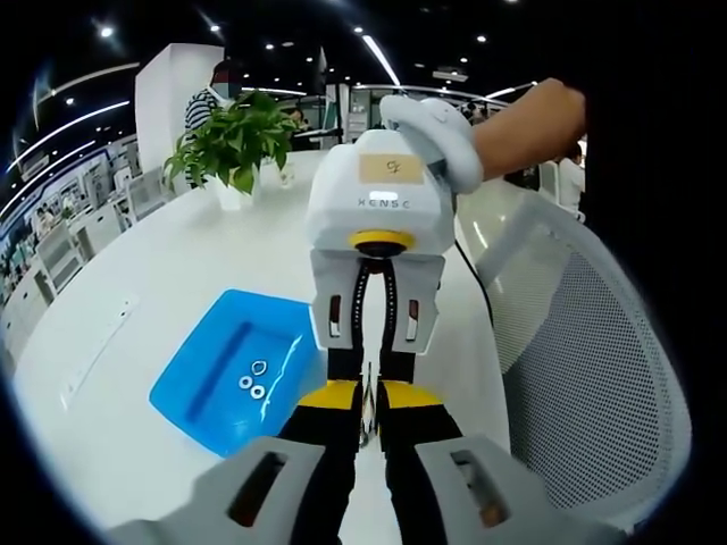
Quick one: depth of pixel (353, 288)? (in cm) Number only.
15.1

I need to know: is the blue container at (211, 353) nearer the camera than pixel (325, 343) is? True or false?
False

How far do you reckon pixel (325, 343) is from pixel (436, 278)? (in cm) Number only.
8.2

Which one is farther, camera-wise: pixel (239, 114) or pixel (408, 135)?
pixel (239, 114)

